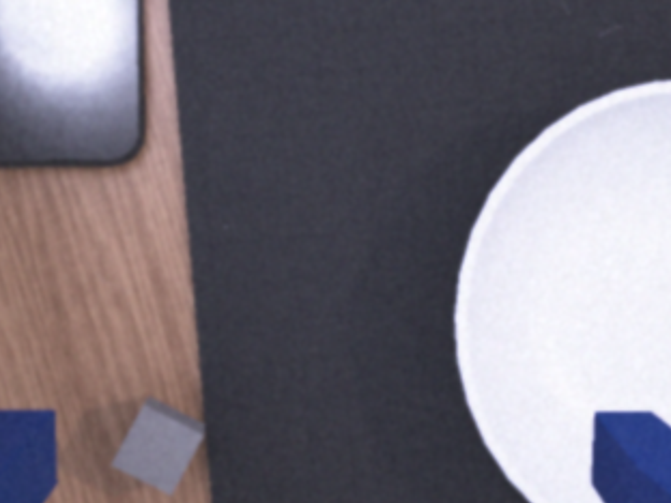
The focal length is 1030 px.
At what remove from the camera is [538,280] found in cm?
33.5

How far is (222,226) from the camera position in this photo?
329 mm

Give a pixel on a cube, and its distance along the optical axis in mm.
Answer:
(160, 446), 307 mm

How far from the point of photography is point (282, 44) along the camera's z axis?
33.1cm

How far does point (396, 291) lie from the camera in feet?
1.099
